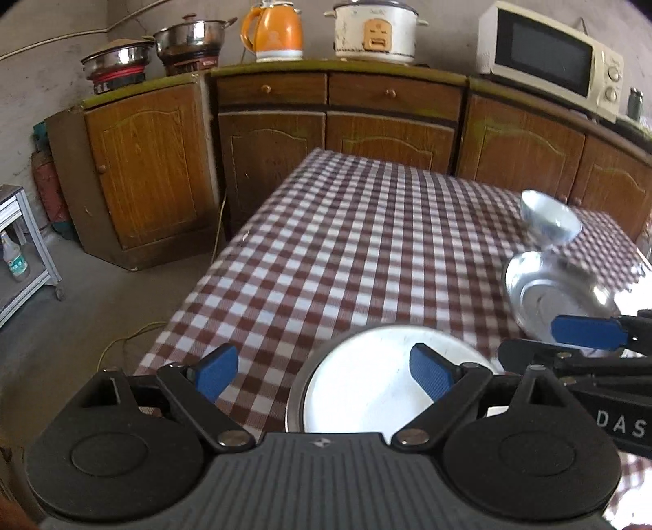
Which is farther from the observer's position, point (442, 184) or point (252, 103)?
point (252, 103)

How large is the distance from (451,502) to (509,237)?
1.695 ft

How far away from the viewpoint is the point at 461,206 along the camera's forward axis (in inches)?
20.40

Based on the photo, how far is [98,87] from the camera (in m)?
0.765

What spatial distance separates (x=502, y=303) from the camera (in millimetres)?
334

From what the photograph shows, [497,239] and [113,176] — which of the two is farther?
[113,176]

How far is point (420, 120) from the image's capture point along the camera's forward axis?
72.4 cm

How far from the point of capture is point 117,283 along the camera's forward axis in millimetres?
990

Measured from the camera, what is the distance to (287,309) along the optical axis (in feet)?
1.034

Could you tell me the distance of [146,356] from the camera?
25.3cm

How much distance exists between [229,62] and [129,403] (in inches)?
53.36

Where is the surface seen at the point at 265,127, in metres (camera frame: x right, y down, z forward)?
(-0.184, -0.463, 0.852)

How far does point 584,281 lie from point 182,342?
1.750 feet

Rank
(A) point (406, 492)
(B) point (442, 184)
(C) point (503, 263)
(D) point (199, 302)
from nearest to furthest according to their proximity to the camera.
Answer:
(A) point (406, 492) → (D) point (199, 302) → (C) point (503, 263) → (B) point (442, 184)

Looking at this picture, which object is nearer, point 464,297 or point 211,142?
point 464,297

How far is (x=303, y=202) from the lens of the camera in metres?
0.489

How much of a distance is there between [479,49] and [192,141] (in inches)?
41.83

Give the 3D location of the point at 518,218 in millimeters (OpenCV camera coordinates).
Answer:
(387, -116, 505)

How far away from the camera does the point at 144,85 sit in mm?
677

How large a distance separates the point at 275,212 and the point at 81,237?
1.220 metres

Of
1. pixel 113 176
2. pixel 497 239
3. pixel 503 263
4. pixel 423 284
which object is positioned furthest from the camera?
pixel 113 176

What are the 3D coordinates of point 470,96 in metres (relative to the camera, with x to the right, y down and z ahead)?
(0.386, -0.475, 0.626)

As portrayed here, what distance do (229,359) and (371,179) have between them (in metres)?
0.532
